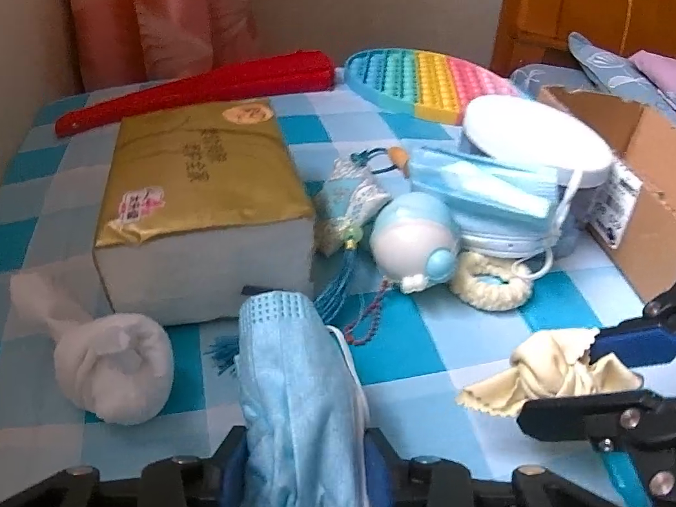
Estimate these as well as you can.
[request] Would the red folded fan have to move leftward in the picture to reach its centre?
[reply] No.
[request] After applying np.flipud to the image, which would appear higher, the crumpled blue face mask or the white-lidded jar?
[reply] The crumpled blue face mask.
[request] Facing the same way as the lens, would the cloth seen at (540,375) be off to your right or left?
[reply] Right.
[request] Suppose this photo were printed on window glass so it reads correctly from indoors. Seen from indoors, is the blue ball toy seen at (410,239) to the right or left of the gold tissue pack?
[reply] Right.
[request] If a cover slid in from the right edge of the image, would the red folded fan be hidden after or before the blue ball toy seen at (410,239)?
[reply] After.
